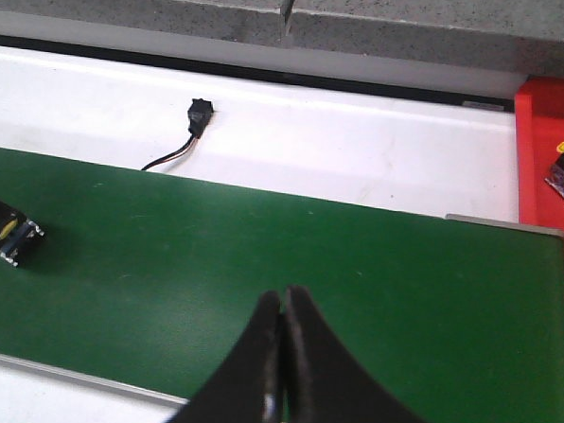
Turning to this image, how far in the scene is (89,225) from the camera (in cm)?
33.3

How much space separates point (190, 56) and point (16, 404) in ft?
1.163

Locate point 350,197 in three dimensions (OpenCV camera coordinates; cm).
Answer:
(6.1, -1.3, 41.2)

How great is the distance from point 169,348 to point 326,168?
21.7 cm

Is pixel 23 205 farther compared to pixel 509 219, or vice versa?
pixel 509 219

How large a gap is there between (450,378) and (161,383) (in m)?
0.167

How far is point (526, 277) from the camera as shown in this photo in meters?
0.296

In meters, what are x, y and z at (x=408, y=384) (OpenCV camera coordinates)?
(0.072, 0.098, 0.269)

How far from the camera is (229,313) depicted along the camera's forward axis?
296 mm

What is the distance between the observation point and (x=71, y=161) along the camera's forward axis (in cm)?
36.2

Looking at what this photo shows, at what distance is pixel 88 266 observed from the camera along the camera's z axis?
31.8 centimetres

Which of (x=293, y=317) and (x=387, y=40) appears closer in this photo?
(x=293, y=317)

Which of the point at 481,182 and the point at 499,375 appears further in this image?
the point at 481,182

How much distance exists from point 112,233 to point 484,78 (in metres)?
0.349

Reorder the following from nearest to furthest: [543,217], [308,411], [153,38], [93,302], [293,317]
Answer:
1. [308,411]
2. [293,317]
3. [93,302]
4. [543,217]
5. [153,38]

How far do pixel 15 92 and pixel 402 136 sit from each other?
0.409 metres

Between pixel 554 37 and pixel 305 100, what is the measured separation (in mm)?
219

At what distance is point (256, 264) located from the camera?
1.020 ft

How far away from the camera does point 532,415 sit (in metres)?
0.258

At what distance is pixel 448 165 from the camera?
42.3cm

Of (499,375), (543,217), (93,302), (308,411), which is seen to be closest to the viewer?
(308,411)

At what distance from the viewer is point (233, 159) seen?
0.440 meters

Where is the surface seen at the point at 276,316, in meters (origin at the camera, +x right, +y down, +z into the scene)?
(-0.001, 0.022, 0.096)
